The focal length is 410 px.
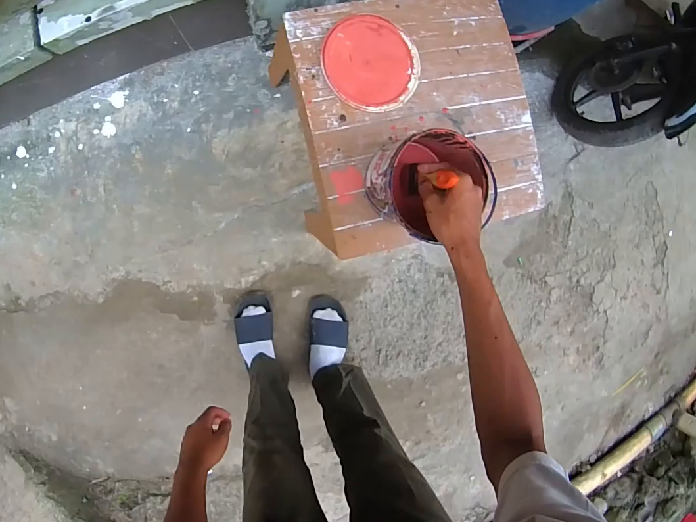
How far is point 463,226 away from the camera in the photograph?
49.5 centimetres

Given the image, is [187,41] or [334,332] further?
[334,332]

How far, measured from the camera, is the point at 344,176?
682mm

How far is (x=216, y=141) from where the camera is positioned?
1.035m

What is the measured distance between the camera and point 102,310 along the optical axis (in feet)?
3.531

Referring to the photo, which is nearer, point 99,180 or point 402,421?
point 99,180

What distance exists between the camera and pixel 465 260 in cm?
48.2

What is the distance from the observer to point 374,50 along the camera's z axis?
0.643 metres

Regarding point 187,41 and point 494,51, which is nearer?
point 494,51

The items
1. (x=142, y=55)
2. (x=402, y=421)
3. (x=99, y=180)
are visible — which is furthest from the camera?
(x=402, y=421)

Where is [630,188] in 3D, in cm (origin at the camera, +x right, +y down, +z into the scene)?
(115.5, -24.1, 130.5)

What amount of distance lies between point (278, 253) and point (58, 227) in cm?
69.8

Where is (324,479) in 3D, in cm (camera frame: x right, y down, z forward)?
(-4.4, 75.1, 124.6)

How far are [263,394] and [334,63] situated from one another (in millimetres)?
731

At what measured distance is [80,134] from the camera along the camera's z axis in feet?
3.130

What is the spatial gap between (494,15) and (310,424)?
1.206 m

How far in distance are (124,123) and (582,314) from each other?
1708mm

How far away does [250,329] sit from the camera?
1.132 metres

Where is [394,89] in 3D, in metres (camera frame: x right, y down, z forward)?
(0.092, -0.295, 0.662)

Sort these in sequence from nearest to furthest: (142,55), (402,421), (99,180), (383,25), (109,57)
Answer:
1. (383,25)
2. (109,57)
3. (142,55)
4. (99,180)
5. (402,421)

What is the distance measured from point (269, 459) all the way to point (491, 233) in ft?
3.095

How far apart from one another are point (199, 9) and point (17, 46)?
0.499 metres

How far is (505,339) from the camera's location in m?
0.441
